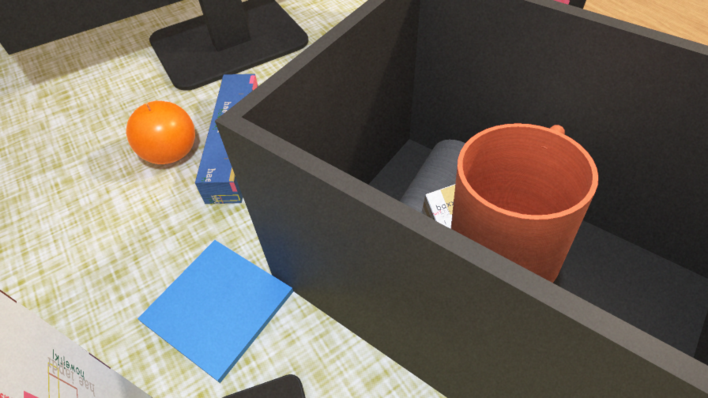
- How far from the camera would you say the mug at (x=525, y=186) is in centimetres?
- Seen from the camera, the mug at (x=525, y=186) lies at a depth of 35.0 cm.
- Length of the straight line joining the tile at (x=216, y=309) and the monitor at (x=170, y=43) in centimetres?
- The segment joining the tile at (x=216, y=309) and the monitor at (x=170, y=43) has a length of 47.4 cm.
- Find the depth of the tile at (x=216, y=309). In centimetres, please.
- In this image, the depth of the tile at (x=216, y=309) is roughly 45.6 cm.
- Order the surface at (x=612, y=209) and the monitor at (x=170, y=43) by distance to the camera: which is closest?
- Of the two, the surface at (x=612, y=209) and the monitor at (x=170, y=43), the one nearest the camera is the surface at (x=612, y=209).
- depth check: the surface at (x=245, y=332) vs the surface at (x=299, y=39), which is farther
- Of the surface at (x=245, y=332) and the surface at (x=299, y=39), the one with the larger depth is the surface at (x=299, y=39).
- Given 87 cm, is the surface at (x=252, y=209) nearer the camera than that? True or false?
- true
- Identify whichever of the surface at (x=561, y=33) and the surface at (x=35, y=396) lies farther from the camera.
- Of the surface at (x=561, y=33) and the surface at (x=35, y=396), the more remote from the camera is the surface at (x=561, y=33).
